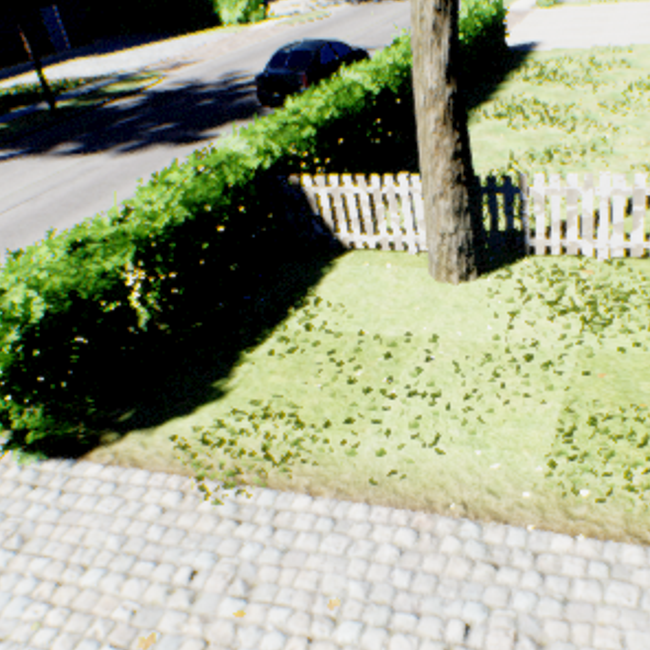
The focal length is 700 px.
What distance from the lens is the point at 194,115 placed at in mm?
23137

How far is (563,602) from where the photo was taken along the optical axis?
518 cm

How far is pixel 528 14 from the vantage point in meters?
31.8

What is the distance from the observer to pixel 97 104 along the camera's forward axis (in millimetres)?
26544

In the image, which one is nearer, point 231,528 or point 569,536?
point 569,536

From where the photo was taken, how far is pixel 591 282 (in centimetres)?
938

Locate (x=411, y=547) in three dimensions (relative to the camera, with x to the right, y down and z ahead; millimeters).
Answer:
(787, 1967, 6026)

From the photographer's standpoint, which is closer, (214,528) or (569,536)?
(569,536)

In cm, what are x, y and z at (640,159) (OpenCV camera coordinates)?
(633, -330, 1338)

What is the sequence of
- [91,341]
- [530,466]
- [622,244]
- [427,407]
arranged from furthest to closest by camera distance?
[622,244] → [91,341] → [427,407] → [530,466]

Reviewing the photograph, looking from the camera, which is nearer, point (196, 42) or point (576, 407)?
point (576, 407)

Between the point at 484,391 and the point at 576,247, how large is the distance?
356 centimetres

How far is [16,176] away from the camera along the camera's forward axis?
1972 centimetres

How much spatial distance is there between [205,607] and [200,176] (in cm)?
676

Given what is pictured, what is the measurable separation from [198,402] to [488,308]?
3.95 metres

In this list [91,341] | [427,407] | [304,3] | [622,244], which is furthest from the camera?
[304,3]

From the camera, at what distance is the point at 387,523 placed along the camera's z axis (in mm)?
6342

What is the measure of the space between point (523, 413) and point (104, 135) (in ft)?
61.0

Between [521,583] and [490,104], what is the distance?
15.9 meters

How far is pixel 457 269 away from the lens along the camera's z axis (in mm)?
10054

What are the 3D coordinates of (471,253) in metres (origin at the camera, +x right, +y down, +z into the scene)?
(2.15, -1.01, 9.98)

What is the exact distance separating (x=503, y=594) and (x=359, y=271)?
6.58 metres

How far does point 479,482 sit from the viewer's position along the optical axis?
258 inches
